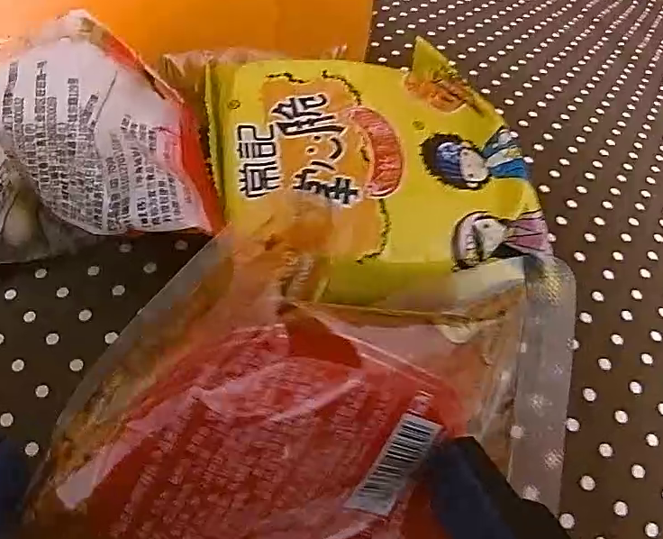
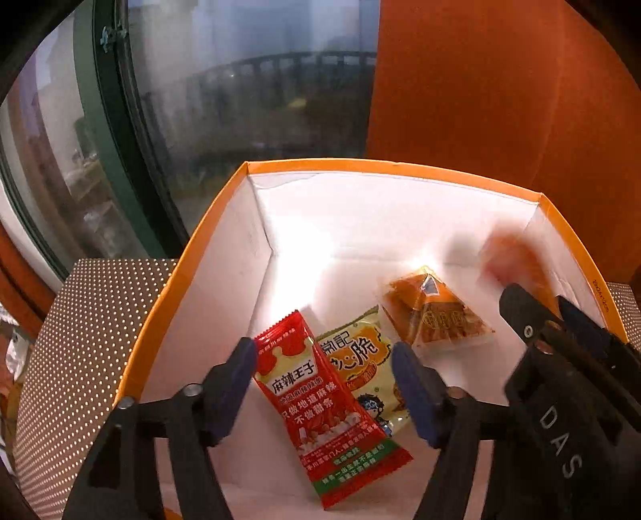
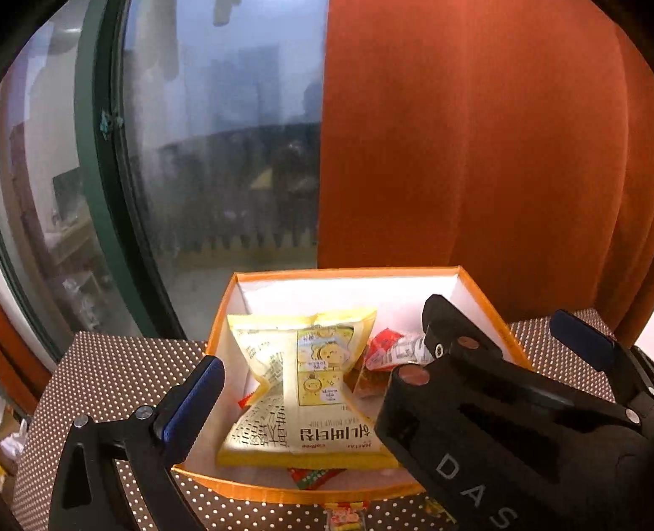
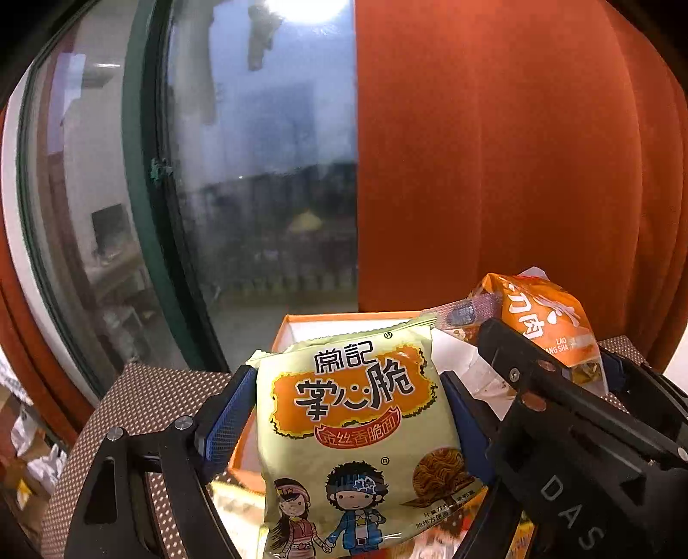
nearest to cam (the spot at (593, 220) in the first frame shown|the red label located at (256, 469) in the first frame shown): the red label located at (256, 469) in the first frame shown
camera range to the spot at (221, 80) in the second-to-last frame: 318 millimetres
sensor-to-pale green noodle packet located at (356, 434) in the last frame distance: 84 millimetres
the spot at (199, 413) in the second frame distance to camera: 63 millimetres
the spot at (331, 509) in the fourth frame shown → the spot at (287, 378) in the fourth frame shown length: 53 millimetres
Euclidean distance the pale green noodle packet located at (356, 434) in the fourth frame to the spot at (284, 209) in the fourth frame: 421 millimetres
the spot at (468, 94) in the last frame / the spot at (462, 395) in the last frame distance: 257 millimetres
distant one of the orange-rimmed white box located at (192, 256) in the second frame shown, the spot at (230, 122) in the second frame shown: the spot at (230, 122) in the second frame shown
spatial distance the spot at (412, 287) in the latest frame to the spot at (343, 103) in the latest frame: 305 millimetres
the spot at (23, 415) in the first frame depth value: 113 millimetres
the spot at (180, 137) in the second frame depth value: 311 millimetres
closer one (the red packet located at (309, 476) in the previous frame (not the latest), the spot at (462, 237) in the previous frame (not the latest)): the red packet located at (309, 476) in the previous frame (not the latest)
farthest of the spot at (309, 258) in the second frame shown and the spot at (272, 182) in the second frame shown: the spot at (309, 258) in the second frame shown
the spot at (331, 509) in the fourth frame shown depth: 68 millimetres
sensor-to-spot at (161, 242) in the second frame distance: 419 millimetres
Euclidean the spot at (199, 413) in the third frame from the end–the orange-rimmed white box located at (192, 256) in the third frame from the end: 84 millimetres
